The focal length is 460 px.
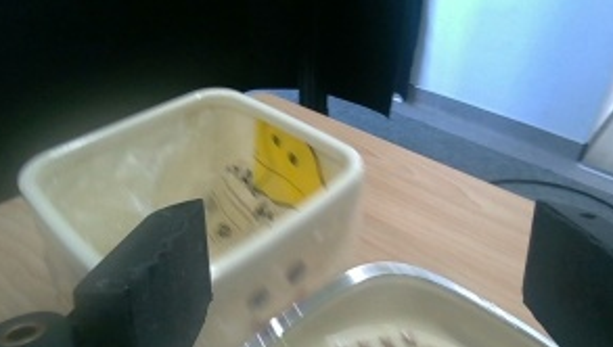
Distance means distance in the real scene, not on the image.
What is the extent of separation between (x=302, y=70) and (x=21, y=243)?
4.319 feet

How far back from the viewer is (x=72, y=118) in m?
1.021

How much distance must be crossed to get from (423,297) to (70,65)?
989 mm

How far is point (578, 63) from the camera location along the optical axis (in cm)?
153.1

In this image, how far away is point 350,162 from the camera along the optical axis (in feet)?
0.884

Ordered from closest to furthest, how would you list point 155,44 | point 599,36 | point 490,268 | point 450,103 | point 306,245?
point 306,245, point 490,268, point 155,44, point 599,36, point 450,103

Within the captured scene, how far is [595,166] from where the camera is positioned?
1616mm

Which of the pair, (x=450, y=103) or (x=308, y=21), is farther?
(x=450, y=103)

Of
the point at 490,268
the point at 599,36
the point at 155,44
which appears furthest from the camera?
the point at 599,36

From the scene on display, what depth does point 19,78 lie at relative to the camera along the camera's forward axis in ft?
3.016

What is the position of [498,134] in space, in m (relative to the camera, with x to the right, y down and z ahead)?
(0.787, -0.157, 1.830)

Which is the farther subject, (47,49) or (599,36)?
(599,36)

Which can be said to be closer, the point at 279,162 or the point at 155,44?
the point at 279,162

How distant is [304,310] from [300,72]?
4.912ft

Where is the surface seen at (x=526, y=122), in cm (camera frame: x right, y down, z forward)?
(85.8, -19.9, 174.4)

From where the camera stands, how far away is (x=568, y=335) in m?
0.082

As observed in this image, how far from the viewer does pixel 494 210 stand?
0.459m

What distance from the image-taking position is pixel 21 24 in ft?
2.941

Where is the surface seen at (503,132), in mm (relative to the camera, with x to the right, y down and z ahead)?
(799, -164, 1818)

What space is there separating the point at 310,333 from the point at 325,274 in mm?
70

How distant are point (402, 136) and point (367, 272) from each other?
5.814ft

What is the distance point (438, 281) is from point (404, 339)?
0.111ft

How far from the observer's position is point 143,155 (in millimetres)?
319
